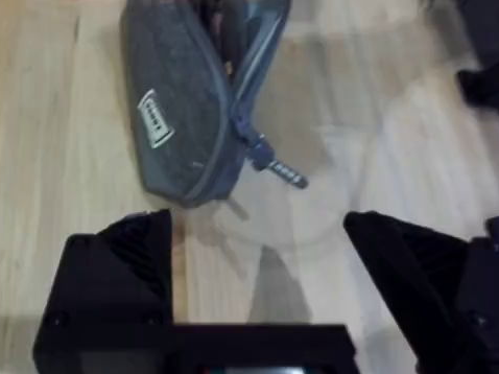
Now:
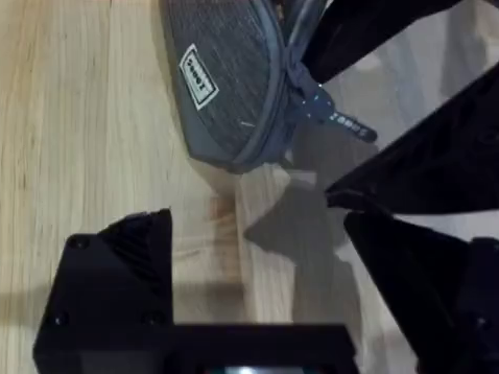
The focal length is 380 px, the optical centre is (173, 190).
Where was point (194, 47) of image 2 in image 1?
[153, 92]
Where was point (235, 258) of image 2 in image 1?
[183, 287]
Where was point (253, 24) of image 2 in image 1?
[206, 79]
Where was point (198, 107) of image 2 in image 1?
[154, 145]
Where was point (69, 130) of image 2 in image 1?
[28, 158]
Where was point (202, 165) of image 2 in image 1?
[155, 199]
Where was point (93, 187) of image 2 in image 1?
[49, 214]
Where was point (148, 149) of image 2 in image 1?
[105, 181]
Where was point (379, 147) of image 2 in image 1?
[309, 190]
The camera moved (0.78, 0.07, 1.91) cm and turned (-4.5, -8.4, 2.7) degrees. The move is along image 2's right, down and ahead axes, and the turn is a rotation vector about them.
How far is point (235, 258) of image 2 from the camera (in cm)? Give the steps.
Same point in image 1: (183, 287)
Lens distortion: small
Without the rotation = (183, 287) rotated by (4.5, 8.4, -2.7) degrees = (243, 255)
Parallax in x = 243 - 235 = 8 px, too small to triangulate
Estimated depth: about 25.5 cm
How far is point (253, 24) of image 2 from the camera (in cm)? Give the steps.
Same point in image 1: (206, 79)
Lens distortion: small
Without the rotation = (206, 79) rotated by (4.5, 8.4, -2.7) degrees = (259, 40)
Parallax in y = 40 - 24 = 16 px
Pixels from centre = 40 - 190 = -150 px
Depth = (focal length * move down - pixels from centre * move ahead) / parallax = (380 * 0.07 - (-150) * 1.91) / 16 = (26.6 - (-286.5)) / 16 = 313.1 / 16 = 19.6 cm
